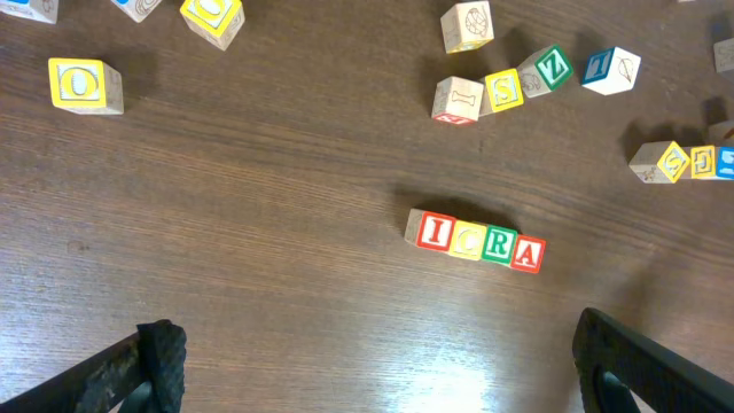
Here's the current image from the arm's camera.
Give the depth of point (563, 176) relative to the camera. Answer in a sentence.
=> From where the picture was taken, point (563, 176) is about 14.4 inches away.
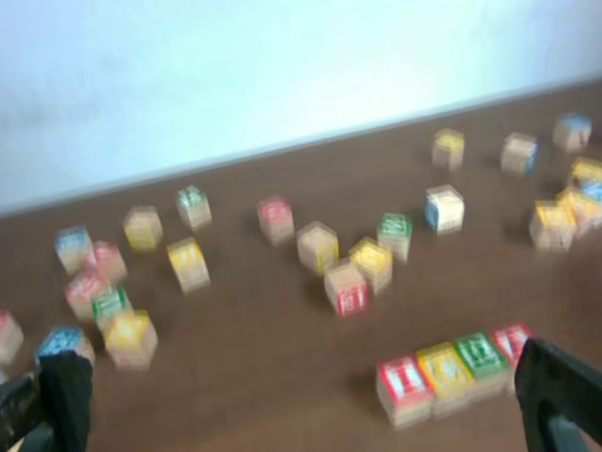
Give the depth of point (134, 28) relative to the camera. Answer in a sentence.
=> From where the picture was taken, point (134, 28) is about 19.7 inches away.
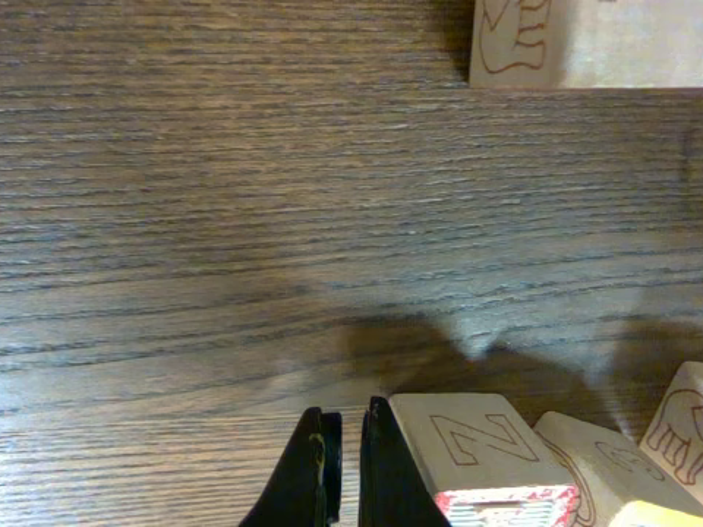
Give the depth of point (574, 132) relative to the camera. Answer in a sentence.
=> From where the picture was taken, point (574, 132) is about 4.0 inches away.
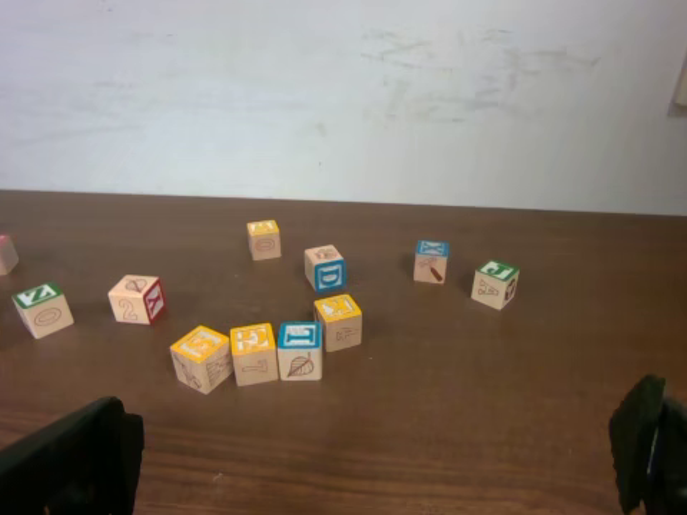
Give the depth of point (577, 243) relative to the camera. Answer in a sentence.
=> From where the picture was taken, point (577, 243) is about 21.0 inches away.
